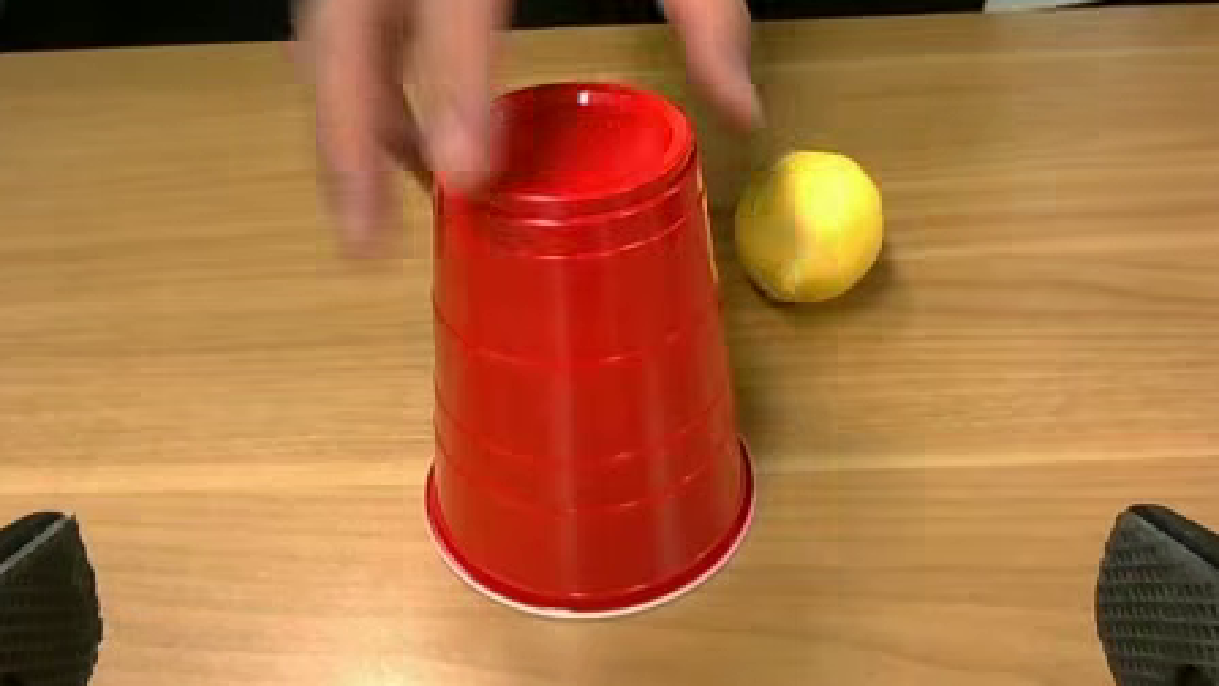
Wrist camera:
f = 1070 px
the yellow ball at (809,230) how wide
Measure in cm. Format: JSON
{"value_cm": 5.2}
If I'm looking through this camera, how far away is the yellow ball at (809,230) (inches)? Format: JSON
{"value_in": 14.0}
